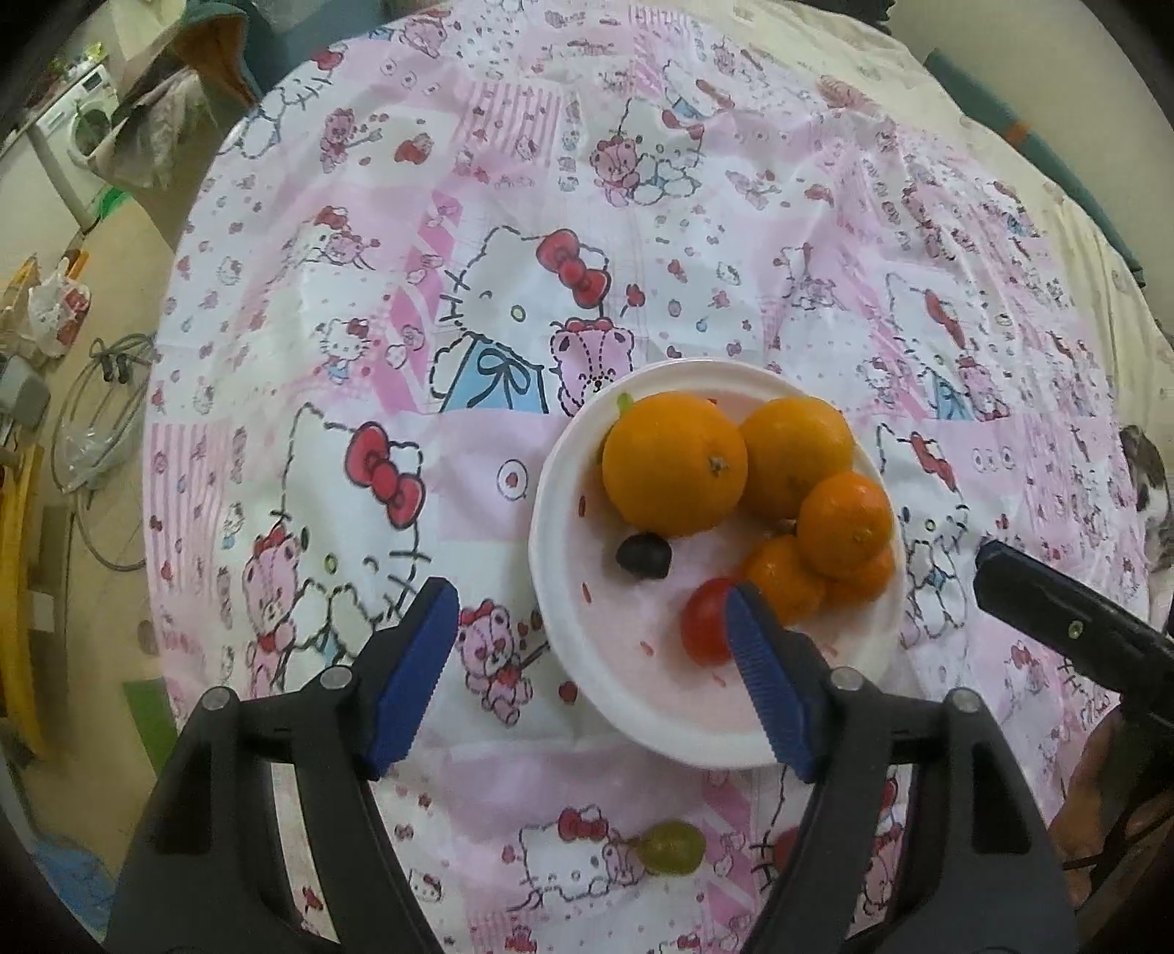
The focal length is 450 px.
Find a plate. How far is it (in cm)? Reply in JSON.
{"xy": [557, 630], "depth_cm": 16.1}
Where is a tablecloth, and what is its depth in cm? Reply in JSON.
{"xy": [366, 382], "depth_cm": 18.9}
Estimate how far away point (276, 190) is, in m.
0.200
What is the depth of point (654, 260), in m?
0.247
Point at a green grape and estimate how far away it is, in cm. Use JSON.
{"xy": [670, 847], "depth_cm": 14.4}
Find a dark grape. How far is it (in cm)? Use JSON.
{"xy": [642, 553], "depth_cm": 18.8}
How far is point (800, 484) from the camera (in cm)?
18.8
